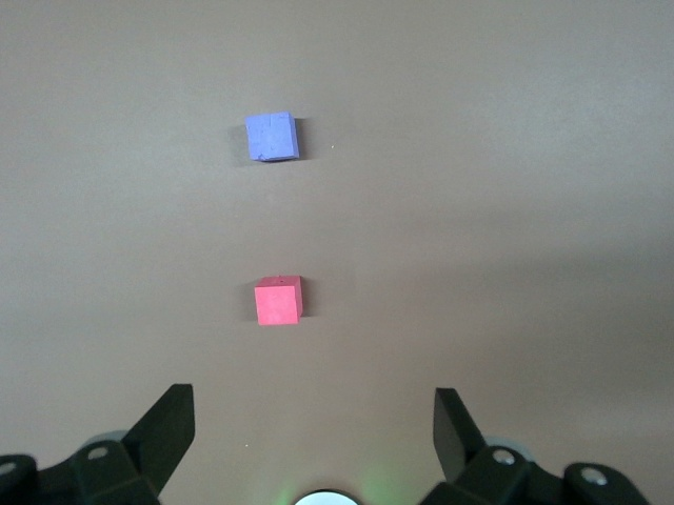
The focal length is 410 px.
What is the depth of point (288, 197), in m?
0.63
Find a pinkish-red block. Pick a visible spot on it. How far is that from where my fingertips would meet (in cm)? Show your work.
Where the fingertips would meet: pixel (314, 411), depth ≈ 16.4 cm
Pinkish-red block: pixel (277, 294), depth ≈ 60.2 cm
Ahead = object depth − fingertip depth = 60.2 − 16.4 = 43.8 cm
Right of the fingertips ≈ -8.2 cm
Down from the fingertips ≈ -0.8 cm
Distance = √(ahead² + right² + down²) = √(43.8² + (-8.2)² + (-0.8)²) = 44.6 cm
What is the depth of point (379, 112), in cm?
60.2
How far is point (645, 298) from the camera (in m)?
0.65
